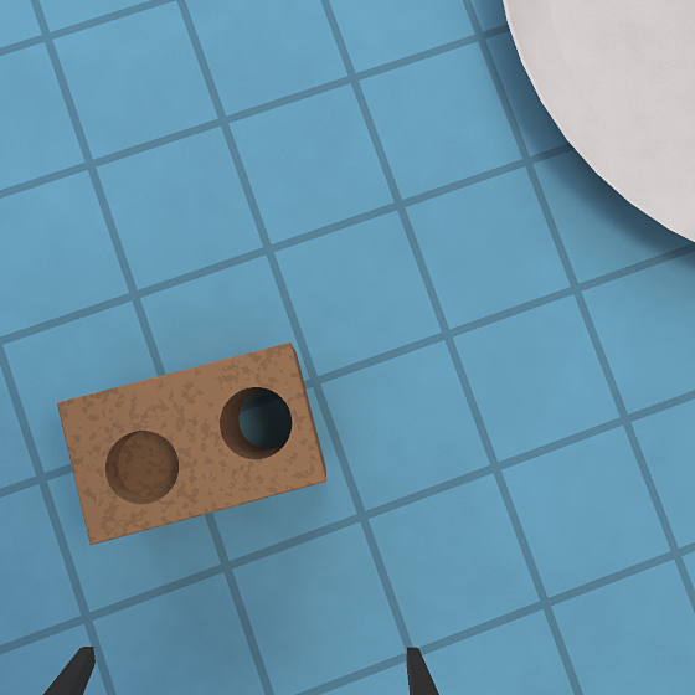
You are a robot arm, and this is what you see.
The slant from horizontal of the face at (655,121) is 0 degrees.
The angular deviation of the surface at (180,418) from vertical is 90 degrees.
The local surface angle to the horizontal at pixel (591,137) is 26 degrees.
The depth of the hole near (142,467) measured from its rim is 1.3 cm.
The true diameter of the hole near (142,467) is 2.2 cm.
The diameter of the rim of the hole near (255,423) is 2.2 cm.
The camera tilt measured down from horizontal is 85 degrees.
